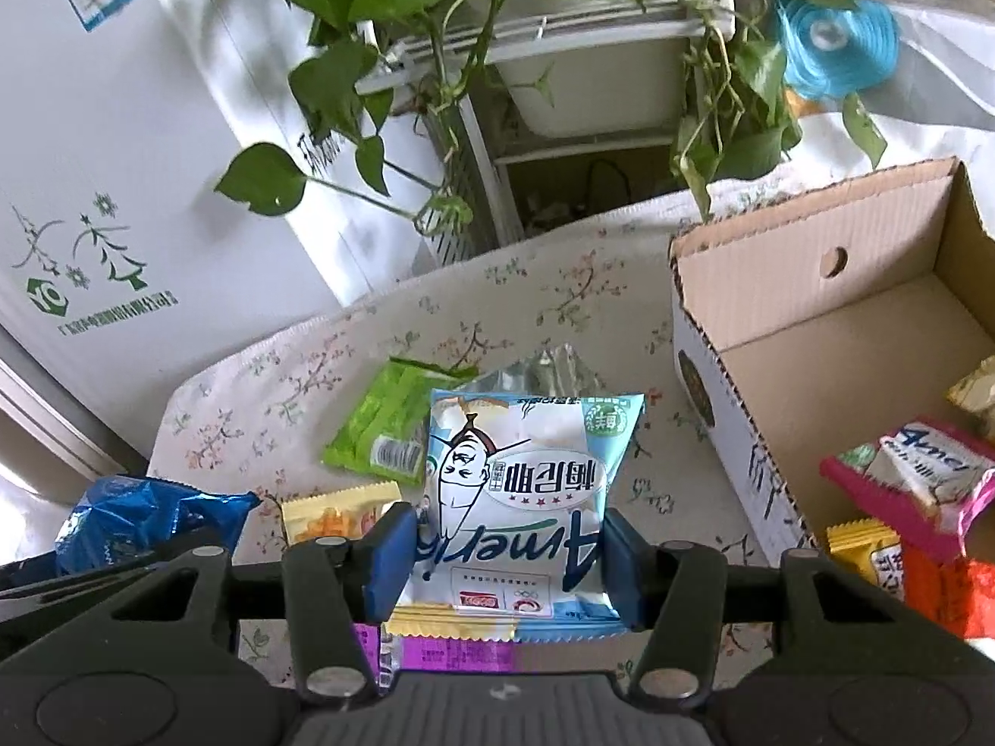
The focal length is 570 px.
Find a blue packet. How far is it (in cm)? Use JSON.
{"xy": [522, 472], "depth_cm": 14.3}
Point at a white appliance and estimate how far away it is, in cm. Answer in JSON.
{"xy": [75, 151], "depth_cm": 29.3}
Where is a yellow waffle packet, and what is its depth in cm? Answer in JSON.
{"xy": [867, 544], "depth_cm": 18.4}
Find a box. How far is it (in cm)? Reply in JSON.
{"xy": [830, 315], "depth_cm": 27.1}
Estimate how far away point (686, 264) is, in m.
0.229
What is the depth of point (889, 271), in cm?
25.9
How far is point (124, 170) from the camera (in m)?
0.309
